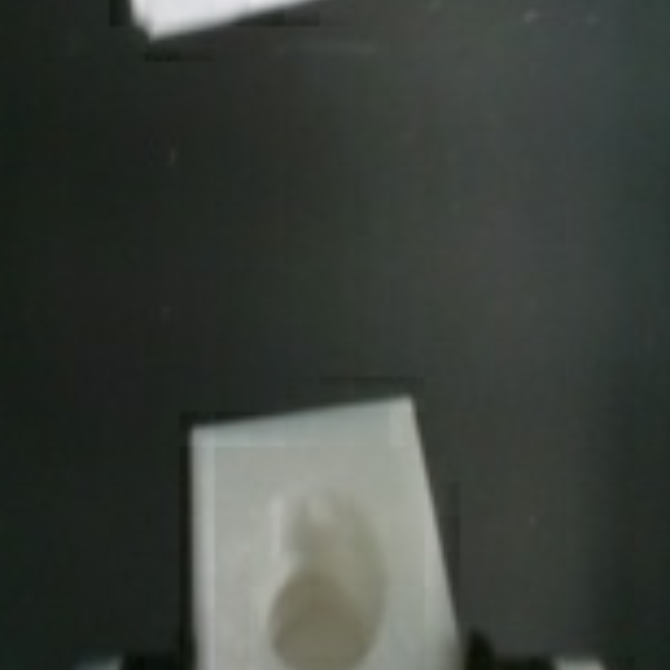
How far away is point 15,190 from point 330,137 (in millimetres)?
70

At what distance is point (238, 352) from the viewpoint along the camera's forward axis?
154 mm

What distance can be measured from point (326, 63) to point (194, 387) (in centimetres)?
5.4

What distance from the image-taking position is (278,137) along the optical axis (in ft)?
0.523

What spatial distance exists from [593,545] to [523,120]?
66mm

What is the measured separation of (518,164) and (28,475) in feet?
0.415

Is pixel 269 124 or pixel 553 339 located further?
pixel 553 339

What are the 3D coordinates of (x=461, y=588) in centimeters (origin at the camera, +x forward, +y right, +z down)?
(17.4, 3.1, 3.5)

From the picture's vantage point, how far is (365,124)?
0.550 feet

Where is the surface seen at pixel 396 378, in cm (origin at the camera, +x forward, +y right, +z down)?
(16.9, 1.5, 0.6)

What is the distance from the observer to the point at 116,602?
143 millimetres

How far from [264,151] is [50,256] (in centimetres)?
4.9

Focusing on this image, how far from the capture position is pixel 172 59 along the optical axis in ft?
0.494

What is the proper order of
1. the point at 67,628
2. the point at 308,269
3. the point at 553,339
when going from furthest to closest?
the point at 553,339
the point at 308,269
the point at 67,628

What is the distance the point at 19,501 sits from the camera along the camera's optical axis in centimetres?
13.6

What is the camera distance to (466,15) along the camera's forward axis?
180 millimetres

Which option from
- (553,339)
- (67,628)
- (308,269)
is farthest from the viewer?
(553,339)

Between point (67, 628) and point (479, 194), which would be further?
point (479, 194)

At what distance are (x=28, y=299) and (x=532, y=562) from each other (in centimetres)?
12.7

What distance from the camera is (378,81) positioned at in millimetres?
170

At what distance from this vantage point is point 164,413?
0.147 m

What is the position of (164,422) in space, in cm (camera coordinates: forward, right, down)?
(14.7, -3.7, 1.1)
